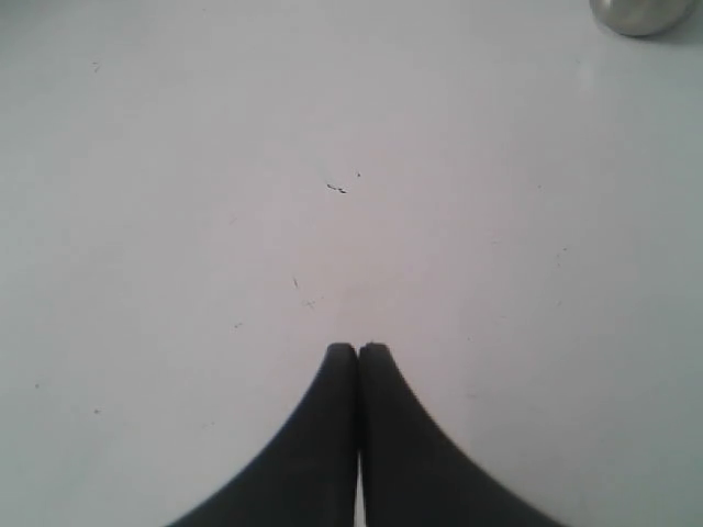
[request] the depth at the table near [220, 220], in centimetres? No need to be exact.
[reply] Roughly 31 centimetres
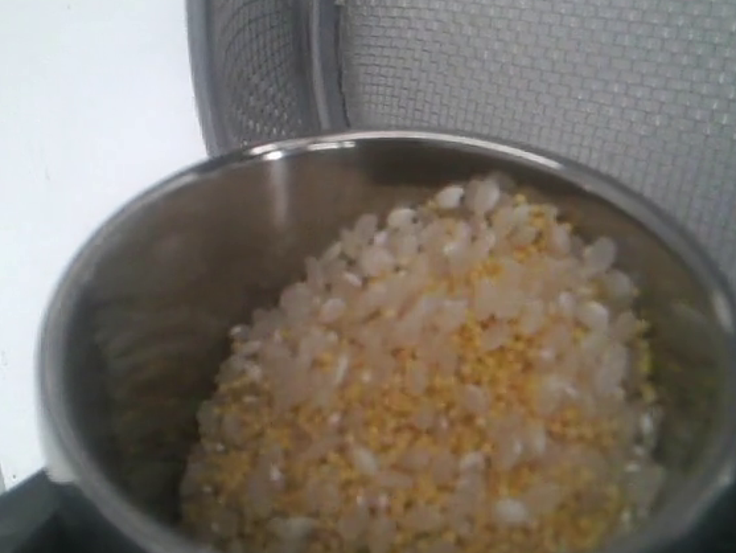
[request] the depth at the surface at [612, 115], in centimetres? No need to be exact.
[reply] Roughly 15 centimetres
